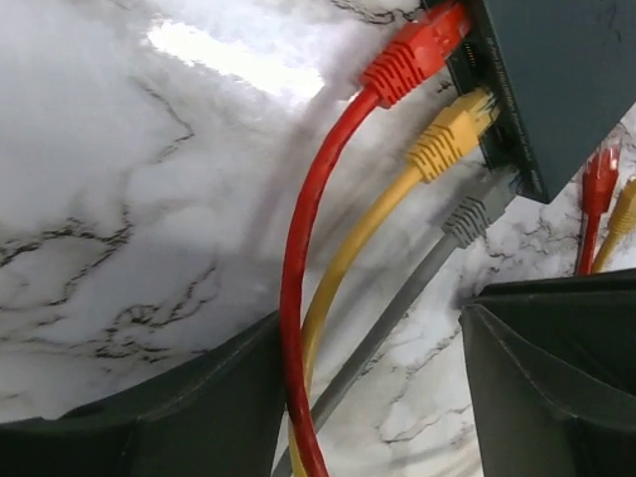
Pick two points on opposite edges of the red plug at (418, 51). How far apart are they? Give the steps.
Actual span ≈ 1.5 cm
Endpoints: (400, 30), (436, 72)
Span in pixels = √((436 - 400)² + (72 - 30)²) = 55 px
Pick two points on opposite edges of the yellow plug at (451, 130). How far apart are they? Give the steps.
Actual span ≈ 1.5 cm
Endpoints: (437, 116), (471, 150)
Span in pixels = √((471 - 437)² + (150 - 116)²) = 48 px
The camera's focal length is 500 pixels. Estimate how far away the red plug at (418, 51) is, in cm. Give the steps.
Distance from the camera = focal length × actual span / span in pixels = 500 × 1.5 / 55 = 13.6 cm
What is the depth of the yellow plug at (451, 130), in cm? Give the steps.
Distance from the camera = focal length × actual span / span in pixels = 500 × 1.5 / 48 = 15.6 cm
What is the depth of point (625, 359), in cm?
16.3
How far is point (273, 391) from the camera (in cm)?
12.8
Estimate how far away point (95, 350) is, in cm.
12.0
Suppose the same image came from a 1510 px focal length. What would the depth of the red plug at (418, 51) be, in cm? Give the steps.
Distance from the camera = focal length × actual span / span in pixels = 1510 × 1.5 / 55 = 41.2 cm
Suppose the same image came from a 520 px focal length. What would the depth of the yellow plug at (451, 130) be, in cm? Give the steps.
Distance from the camera = focal length × actual span / span in pixels = 520 × 1.5 / 48 = 16.2 cm
